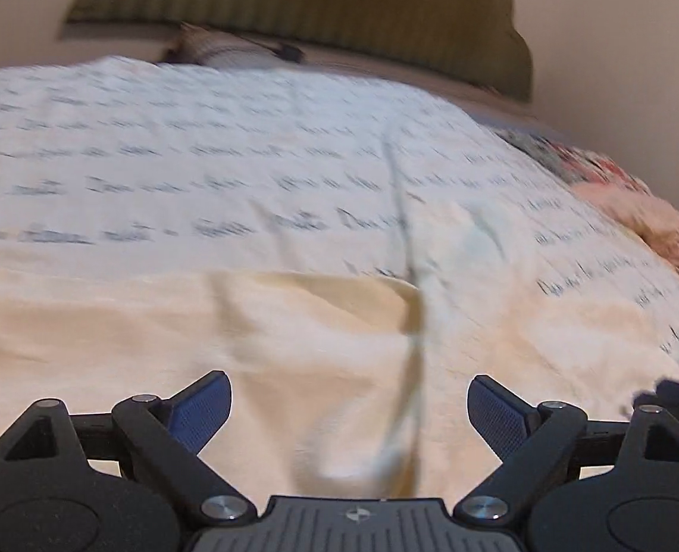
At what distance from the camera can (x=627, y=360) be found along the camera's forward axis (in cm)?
32.1

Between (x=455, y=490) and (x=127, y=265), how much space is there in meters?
0.223

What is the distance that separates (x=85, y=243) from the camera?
0.253 m

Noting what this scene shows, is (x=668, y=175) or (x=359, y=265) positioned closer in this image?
(x=359, y=265)

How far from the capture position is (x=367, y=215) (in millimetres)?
385

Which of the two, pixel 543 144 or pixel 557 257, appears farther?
pixel 543 144

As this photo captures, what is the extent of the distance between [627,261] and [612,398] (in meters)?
0.343

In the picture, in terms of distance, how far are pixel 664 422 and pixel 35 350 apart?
0.789 feet

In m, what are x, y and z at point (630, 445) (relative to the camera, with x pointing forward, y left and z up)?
(0.069, -0.057, -0.034)

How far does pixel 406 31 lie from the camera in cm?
157.9

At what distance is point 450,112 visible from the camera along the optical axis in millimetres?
868

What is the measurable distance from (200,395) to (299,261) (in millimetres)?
196

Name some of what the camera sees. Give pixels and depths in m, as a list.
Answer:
- cream towel (124, 328): 0.206 m

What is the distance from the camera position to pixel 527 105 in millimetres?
2201

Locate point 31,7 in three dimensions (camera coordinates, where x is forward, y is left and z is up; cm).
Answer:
(91.3, 94.7, 80.9)

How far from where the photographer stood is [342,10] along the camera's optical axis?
4.606ft

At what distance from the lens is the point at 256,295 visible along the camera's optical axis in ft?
0.851

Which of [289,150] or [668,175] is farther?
[668,175]
